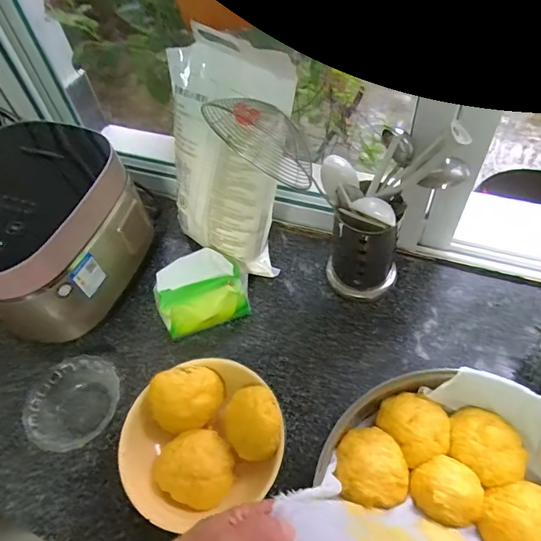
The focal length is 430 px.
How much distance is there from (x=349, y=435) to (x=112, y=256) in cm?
43.0

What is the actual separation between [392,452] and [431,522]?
0.269ft

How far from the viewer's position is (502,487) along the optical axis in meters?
0.509

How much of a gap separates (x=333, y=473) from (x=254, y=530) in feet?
0.727

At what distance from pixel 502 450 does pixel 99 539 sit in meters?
0.521

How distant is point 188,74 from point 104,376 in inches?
17.95

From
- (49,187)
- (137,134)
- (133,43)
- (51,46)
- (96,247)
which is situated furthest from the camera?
(137,134)

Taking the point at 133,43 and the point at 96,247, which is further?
the point at 133,43

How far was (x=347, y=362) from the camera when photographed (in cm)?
67.0

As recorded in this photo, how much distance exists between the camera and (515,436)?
1.727 ft

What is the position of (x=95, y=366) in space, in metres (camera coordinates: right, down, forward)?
(-0.255, 0.140, 0.630)

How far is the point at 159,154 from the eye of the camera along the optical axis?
1.169 m

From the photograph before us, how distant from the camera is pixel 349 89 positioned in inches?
51.29

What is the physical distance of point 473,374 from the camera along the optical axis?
1.802 ft

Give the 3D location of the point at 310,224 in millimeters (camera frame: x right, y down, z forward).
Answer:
(77, -88, 825)

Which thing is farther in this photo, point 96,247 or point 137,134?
point 137,134

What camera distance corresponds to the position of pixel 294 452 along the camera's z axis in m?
0.594

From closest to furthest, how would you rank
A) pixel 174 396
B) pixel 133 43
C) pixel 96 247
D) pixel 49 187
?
pixel 174 396 → pixel 96 247 → pixel 133 43 → pixel 49 187

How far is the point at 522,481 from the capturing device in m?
0.513

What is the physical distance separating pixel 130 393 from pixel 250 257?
0.285 m

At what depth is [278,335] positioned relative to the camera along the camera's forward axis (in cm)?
69.6

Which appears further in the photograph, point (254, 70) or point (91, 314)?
point (91, 314)

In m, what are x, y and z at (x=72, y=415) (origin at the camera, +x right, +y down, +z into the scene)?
(-0.308, 0.226, 0.672)
